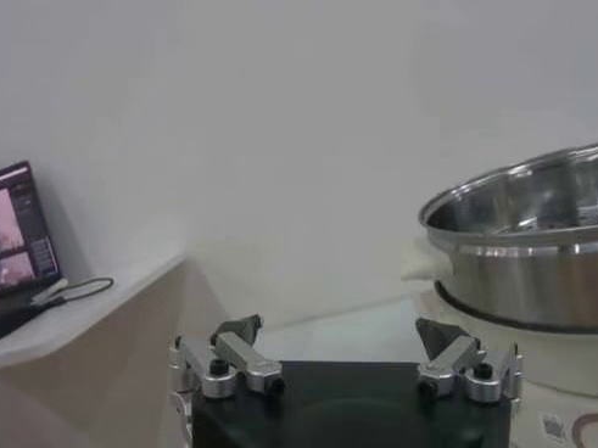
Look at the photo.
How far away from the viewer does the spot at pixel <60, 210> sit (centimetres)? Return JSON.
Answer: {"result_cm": 83.8}
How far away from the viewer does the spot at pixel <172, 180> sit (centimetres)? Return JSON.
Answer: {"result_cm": 78.4}
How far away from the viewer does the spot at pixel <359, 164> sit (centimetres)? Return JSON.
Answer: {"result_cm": 71.7}
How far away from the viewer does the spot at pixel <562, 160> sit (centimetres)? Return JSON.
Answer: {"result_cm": 45.1}
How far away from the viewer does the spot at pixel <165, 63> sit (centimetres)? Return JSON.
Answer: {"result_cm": 74.3}
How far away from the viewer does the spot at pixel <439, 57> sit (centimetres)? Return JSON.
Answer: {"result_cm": 65.5}
